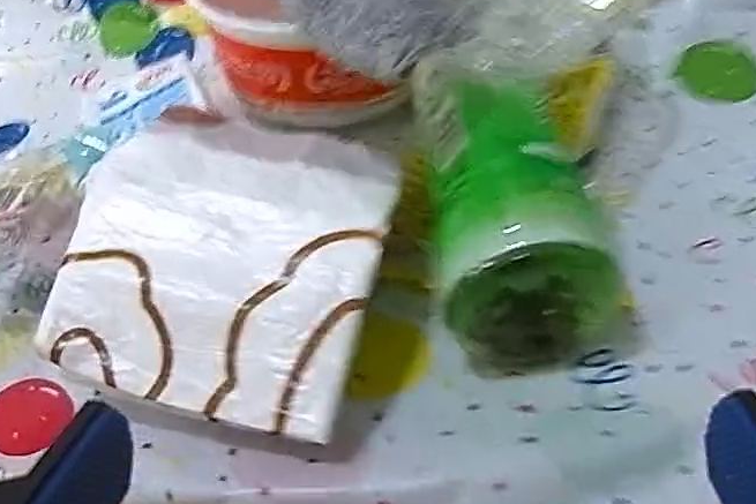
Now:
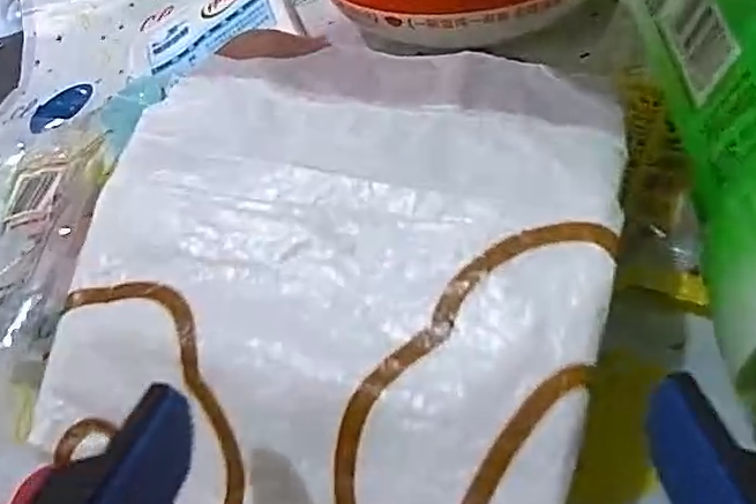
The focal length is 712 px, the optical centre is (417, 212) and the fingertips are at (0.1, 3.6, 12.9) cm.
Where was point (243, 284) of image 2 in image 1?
[176, 252]
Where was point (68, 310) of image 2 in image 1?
[64, 266]
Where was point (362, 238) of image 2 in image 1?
[246, 231]
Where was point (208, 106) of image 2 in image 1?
[153, 151]
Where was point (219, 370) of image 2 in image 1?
[163, 297]
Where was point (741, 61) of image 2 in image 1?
[466, 149]
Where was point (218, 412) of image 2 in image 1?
[161, 320]
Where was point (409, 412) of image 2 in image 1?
[266, 319]
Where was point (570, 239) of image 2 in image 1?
[357, 237]
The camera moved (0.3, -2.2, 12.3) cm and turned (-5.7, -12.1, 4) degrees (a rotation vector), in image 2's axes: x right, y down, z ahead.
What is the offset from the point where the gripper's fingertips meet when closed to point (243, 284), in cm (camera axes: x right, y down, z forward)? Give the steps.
In image 1: (176, 252)
Lens distortion: too large to triangulate
Depth by eye ≈ 14.6 cm
Right of the camera = (x - centre x) × depth / focal length = (243 - 417) × 14.6 / 712 = -3.6 cm
Down from the camera = (y - centre y) × depth / focal length = (284 - 212) × 14.6 / 712 = 1.5 cm
Offset = (right, down, depth) - fingertips = (-3.6, 1.5, 14.6) - (0.1, 3.6, 12.9) = (-3.7, -2.1, 1.7) cm
Between the fingers? no
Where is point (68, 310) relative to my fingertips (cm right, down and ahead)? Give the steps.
In image 1: (64, 266)
Lens distortion: too large to triangulate
Depth by eye ≈ 15.4 cm
Right of the camera ≈ -8.3 cm
Down from the camera ≈ 2.3 cm
Offset = (right, down, depth) - fingertips = (-8.3, 2.3, 15.4) - (0.1, 3.6, 12.9) = (-8.4, -1.3, 2.5) cm
Between the fingers? no
